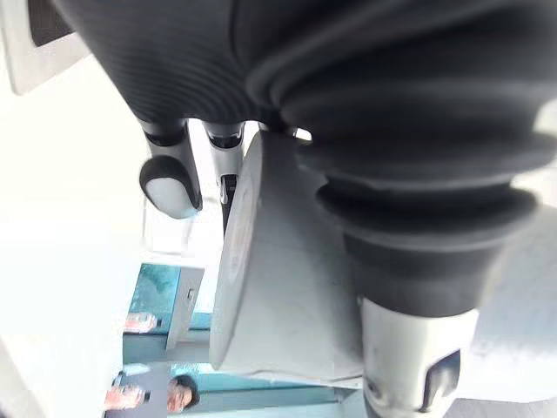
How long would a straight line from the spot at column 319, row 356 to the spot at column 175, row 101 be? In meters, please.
Around 0.09 m.
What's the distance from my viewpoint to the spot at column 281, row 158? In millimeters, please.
Looks like 84 mm.
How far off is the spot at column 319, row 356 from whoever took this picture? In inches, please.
Approximately 3 in.
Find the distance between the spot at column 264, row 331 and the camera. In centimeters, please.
About 8 cm from the camera.
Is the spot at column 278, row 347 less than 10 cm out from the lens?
Yes
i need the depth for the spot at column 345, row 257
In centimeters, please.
I'd say 8 cm.
